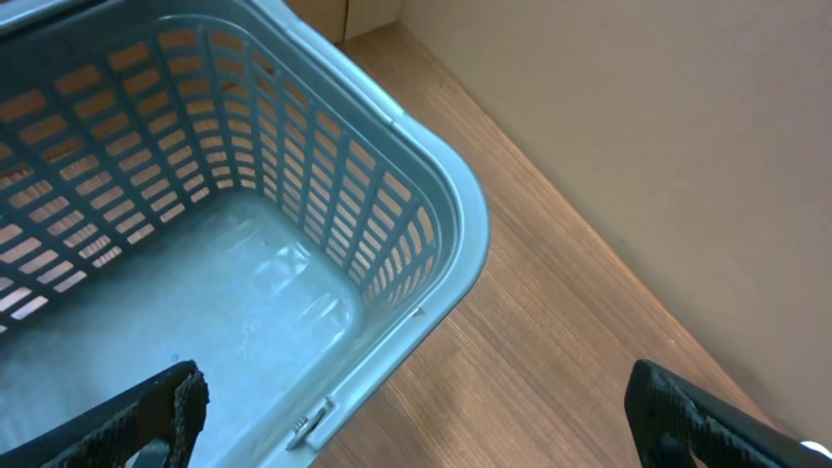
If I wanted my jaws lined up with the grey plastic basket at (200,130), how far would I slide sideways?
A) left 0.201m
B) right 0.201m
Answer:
A
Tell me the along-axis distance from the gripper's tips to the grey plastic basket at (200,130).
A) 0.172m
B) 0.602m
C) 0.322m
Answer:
C
